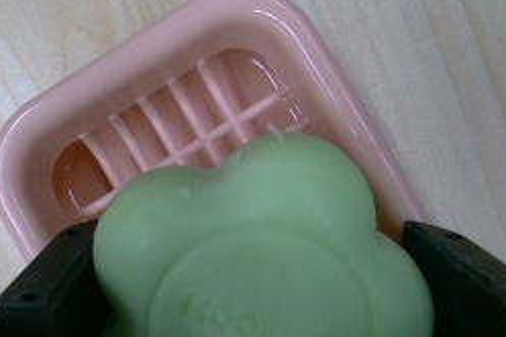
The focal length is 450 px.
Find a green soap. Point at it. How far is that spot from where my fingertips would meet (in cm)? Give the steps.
Where the fingertips would meet: at (246, 240), depth ≈ 11.2 cm
Green soap: at (270, 321), depth ≈ 6.7 cm
Forward = object depth - fingertip depth = 6.7 - 11.2 = -4.5 cm
Right of the fingertips ≈ 0.0 cm
Down from the fingertips ≈ 1.0 cm
Straight-line distance = sqrt(forward^2 + right^2 + down^2) = sqrt((-4.5)^2 + 0.0^2 + 1.0^2) = 4.6 cm
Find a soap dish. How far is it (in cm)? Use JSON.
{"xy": [229, 72], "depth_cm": 12.2}
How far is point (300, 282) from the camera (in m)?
0.067
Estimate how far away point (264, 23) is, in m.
0.099
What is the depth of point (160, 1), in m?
0.132
